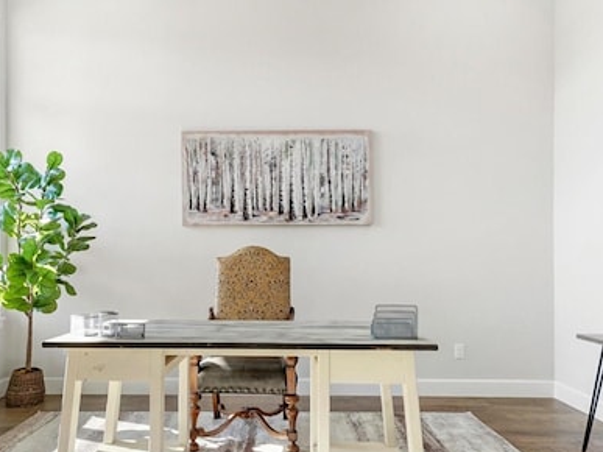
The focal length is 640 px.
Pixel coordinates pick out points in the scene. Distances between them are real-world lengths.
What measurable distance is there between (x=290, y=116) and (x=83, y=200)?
1.69 m

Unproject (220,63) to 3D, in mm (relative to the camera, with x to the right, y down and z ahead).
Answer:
(-617, -1232, 4803)

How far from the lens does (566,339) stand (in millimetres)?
4659

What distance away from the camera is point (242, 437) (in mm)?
3570

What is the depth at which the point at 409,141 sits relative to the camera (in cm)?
485

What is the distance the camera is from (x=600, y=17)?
13.9 feet

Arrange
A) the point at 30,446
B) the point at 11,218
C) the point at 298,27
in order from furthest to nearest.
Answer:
1. the point at 298,27
2. the point at 11,218
3. the point at 30,446

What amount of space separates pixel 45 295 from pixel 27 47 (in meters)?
1.98

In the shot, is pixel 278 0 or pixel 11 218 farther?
pixel 278 0

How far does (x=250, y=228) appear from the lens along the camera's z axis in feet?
15.6

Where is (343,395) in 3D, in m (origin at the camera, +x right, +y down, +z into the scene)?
(0.31, 1.26, 4.75)

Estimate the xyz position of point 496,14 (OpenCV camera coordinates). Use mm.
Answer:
(1453, -1583, 4910)

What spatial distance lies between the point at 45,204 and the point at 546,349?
3.73 metres

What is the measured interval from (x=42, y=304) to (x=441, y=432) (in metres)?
2.64

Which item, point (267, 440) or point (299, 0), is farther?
point (299, 0)

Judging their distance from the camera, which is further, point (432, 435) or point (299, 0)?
point (299, 0)

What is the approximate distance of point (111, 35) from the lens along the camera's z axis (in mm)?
4774

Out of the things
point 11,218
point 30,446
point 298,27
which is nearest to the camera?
point 30,446

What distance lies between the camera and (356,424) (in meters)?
3.95

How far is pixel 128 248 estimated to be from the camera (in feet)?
15.4

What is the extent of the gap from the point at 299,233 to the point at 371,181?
0.66 m

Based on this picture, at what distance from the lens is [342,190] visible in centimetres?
475

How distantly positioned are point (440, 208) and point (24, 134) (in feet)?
10.5
